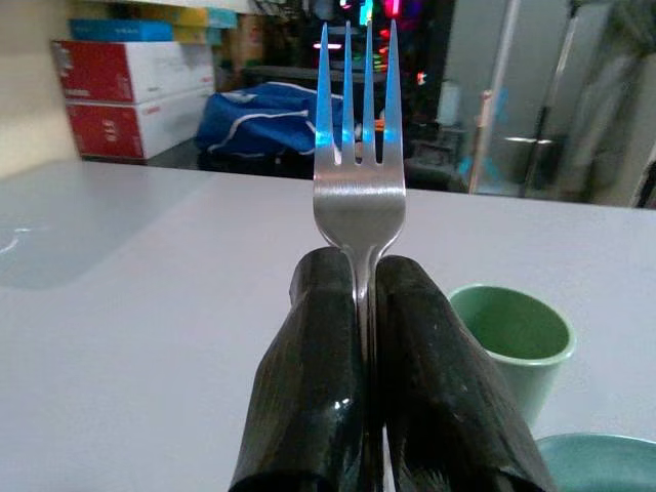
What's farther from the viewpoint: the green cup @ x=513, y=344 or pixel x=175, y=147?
Pixel x=175, y=147 is the more distant one.
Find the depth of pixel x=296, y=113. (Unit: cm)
Its depth is about 75.6 centimetres.
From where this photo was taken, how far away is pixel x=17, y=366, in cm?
Its depth is about 31.4 centimetres.
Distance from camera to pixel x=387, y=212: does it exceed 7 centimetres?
Yes
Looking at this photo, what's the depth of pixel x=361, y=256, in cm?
Maybe 10.6 centimetres.
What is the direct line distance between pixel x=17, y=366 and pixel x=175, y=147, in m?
I get 0.662 metres.
